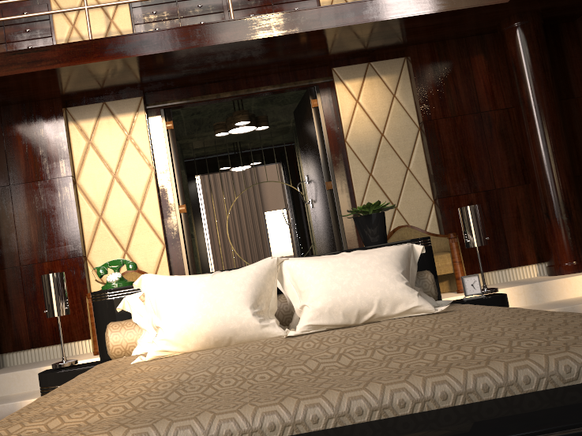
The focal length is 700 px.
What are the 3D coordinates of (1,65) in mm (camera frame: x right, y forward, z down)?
(-1926, 4569, -1018)

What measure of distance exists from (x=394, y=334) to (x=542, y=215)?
363cm

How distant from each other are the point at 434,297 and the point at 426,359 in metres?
1.60

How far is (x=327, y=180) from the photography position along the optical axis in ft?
18.4

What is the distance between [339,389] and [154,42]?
12.7 feet

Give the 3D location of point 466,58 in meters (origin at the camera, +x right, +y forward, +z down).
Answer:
(1.37, 5.51, -1.25)

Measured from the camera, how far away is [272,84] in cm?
560

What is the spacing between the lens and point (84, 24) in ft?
17.7

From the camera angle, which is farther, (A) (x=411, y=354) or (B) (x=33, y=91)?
(B) (x=33, y=91)

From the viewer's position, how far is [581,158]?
5.50m

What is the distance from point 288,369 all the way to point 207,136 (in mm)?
5795

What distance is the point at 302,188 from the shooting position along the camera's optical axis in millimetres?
7344

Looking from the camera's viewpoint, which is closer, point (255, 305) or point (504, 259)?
point (255, 305)

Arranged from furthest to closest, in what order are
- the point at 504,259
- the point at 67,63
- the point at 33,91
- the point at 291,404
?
the point at 504,259
the point at 33,91
the point at 67,63
the point at 291,404

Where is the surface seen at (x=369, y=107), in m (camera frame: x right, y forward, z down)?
(0.62, 5.50, -0.87)

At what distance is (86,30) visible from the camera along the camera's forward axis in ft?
17.7

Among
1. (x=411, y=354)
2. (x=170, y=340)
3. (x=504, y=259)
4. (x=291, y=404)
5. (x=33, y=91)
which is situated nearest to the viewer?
(x=291, y=404)

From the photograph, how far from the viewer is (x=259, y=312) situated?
2374mm

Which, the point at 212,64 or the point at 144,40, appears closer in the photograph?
the point at 144,40

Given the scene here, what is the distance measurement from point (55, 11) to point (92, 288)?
2.01 m

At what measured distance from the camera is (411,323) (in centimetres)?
210

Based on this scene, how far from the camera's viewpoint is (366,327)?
211 centimetres

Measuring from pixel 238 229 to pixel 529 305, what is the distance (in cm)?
335
